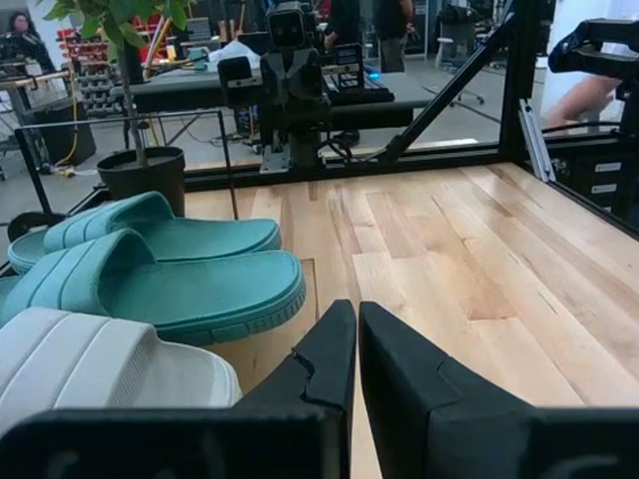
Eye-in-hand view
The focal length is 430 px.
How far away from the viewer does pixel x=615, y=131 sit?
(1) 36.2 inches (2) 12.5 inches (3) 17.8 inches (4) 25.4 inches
1
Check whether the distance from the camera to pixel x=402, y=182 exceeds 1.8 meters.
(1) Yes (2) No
2
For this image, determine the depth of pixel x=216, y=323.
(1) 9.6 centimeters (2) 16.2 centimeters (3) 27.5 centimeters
3
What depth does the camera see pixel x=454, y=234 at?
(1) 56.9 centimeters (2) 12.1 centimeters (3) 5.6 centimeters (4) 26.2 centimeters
1
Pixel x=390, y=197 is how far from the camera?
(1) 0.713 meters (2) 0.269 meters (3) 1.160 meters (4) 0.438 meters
1
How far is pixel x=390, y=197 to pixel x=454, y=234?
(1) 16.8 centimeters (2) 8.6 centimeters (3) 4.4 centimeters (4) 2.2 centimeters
1
